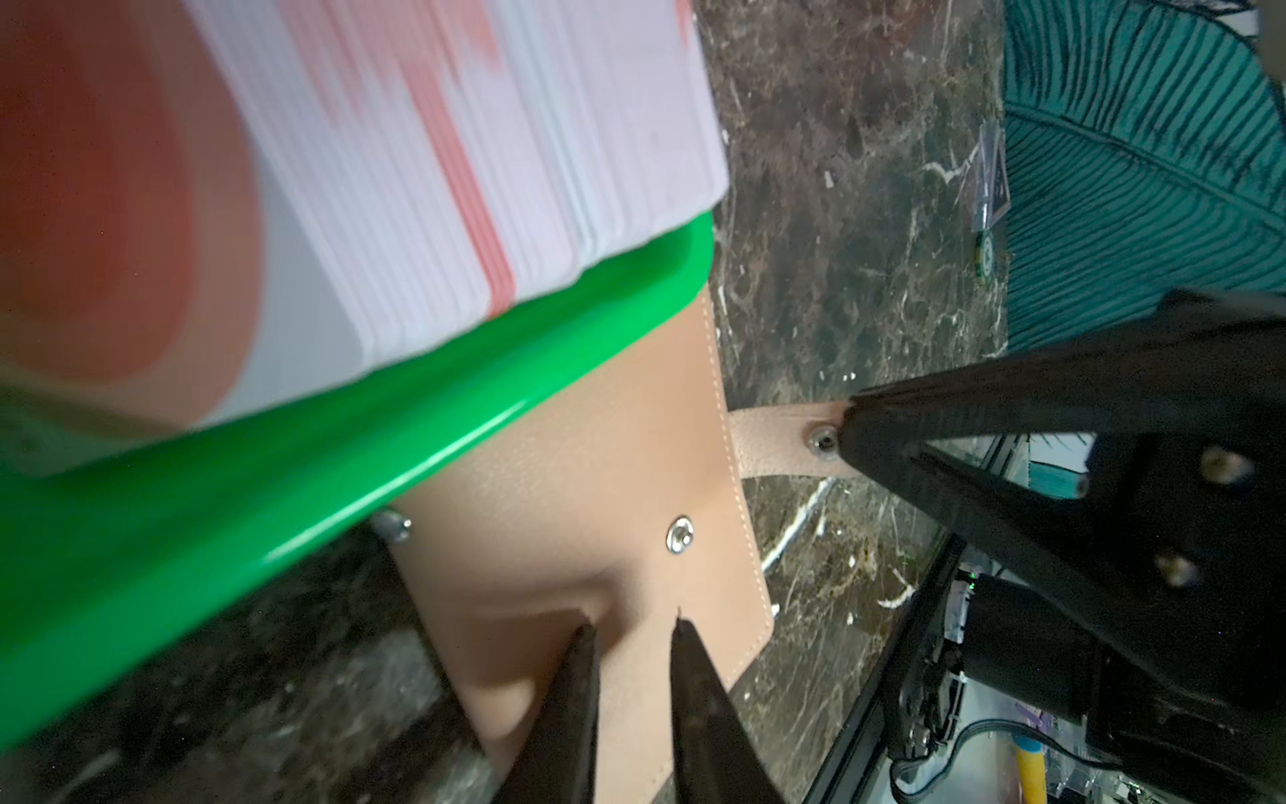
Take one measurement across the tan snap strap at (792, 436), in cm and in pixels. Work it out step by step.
True span ≈ 1.8 cm
Endpoints: (789, 404), (796, 475)
Apparent span = √((796 − 789)² + (475 − 404)²) = 71 px
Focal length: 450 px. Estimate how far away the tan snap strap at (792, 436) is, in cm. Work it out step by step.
Distance = focal length × true span ÷ apparent span = 450 × 1.8 ÷ 71 = 11.4 cm
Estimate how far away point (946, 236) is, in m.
0.272
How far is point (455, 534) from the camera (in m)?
0.073
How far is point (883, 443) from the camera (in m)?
0.100
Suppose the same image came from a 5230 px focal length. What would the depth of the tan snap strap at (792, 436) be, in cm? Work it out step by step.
Distance = focal length × true span ÷ apparent span = 5230 × 1.8 ÷ 71 = 132.6 cm
